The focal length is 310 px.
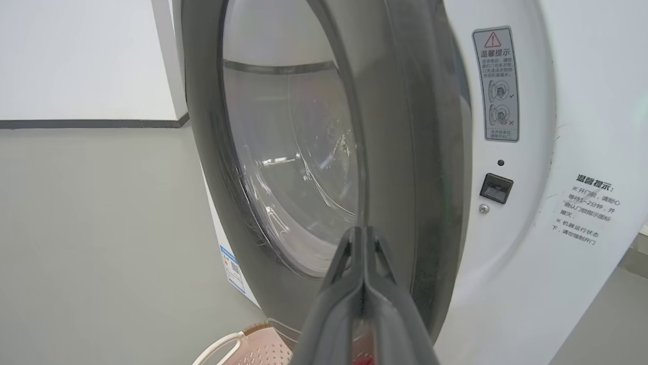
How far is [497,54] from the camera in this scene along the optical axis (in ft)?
0.759

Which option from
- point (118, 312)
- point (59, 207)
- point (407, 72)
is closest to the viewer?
point (407, 72)

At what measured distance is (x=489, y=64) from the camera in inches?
9.33

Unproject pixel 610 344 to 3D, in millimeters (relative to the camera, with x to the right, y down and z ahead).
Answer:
(621, 350, 581)

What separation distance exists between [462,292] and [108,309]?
811 mm

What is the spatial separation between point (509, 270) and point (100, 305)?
883 mm

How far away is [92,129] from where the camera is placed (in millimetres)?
1558

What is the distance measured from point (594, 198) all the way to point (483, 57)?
132mm

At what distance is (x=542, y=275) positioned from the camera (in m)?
0.247

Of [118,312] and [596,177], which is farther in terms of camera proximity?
[118,312]

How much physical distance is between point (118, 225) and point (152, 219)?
0.315 feet

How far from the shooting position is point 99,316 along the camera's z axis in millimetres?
734

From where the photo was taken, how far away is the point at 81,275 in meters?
0.841

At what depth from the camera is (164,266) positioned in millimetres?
893

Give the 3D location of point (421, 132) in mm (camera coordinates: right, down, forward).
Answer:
(51, -26, 164)

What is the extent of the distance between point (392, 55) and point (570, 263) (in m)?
0.214

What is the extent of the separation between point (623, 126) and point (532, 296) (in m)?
0.156

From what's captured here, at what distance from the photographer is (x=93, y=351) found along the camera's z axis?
648 millimetres

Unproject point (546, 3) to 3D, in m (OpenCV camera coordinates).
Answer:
(0.145, -0.117, 0.198)

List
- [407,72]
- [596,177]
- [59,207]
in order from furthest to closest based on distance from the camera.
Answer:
[59,207]
[596,177]
[407,72]

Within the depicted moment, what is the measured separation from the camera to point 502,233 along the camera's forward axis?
0.270m

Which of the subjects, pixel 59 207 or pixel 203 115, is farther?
pixel 59 207
